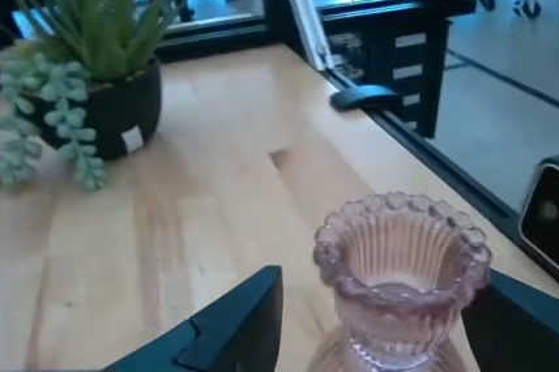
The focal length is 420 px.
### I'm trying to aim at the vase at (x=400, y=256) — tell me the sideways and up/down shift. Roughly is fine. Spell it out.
Right one centimetre, up one centimetre

